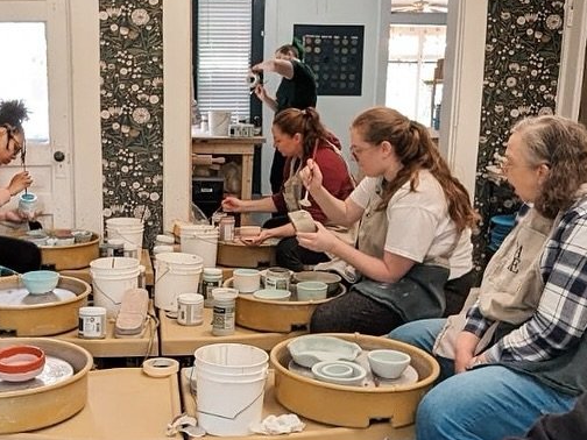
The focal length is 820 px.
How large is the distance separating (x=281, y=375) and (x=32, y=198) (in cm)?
229

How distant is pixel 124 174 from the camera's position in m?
4.65

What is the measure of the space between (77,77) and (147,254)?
1331mm

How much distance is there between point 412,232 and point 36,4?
9.07 feet

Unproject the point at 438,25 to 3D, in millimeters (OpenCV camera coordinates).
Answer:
(1437, -1966, 8517)

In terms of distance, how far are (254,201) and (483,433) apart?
2.28 meters

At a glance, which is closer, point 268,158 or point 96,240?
point 96,240

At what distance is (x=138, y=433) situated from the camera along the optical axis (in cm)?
167

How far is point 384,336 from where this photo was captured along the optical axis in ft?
8.25

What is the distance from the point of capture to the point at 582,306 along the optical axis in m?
2.07

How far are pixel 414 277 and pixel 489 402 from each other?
804 mm

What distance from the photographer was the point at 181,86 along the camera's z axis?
4.59m

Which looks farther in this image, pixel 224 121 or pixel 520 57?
pixel 224 121

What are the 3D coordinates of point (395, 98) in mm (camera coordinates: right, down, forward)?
(1051, -1282, 8856)

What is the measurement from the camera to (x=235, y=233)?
3.35 meters

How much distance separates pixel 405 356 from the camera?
2036mm

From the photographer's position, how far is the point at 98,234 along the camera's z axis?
12.0 ft

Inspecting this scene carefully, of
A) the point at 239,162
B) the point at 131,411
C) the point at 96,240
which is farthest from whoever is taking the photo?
the point at 239,162

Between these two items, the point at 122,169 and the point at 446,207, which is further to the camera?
the point at 122,169

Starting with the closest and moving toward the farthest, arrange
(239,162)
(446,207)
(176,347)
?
(176,347), (446,207), (239,162)

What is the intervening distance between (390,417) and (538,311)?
0.56 meters

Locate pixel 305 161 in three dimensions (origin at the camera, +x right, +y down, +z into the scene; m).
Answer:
(0.05, -0.28, 4.01)

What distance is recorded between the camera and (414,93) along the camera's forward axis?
8.87m
